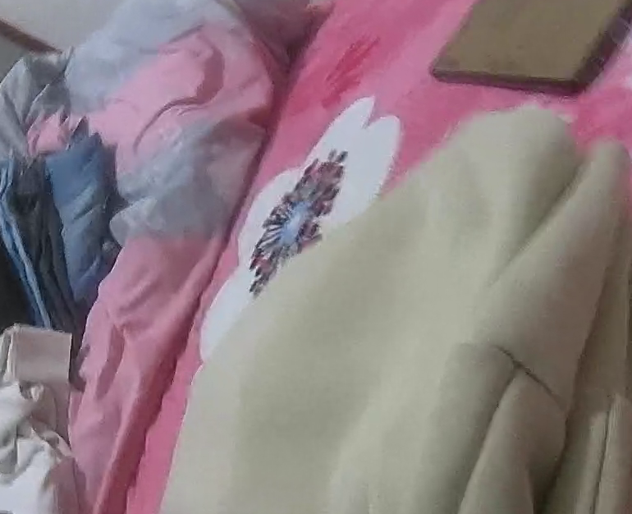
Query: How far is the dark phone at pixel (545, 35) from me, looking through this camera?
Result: approx. 27.9 cm
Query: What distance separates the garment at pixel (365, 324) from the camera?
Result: approx. 16.2 cm
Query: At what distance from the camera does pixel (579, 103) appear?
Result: approx. 23.6 cm
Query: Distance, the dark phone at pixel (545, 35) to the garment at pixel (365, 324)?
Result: approx. 20.0 cm
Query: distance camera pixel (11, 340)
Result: approx. 57.1 cm
